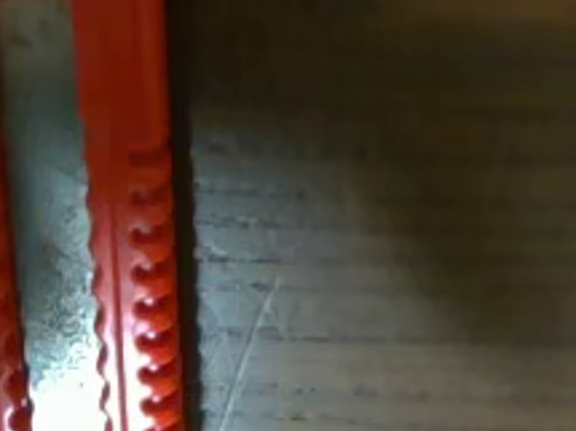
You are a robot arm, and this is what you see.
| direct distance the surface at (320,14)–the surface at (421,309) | 3.6 cm |
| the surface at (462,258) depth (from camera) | 10.0 cm |
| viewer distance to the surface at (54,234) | 9.0 cm |
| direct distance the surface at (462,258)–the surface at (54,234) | 4.5 cm |
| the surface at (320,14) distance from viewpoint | 8.9 cm |
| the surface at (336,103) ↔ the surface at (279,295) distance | 2.3 cm |
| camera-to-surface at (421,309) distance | 10.2 cm |
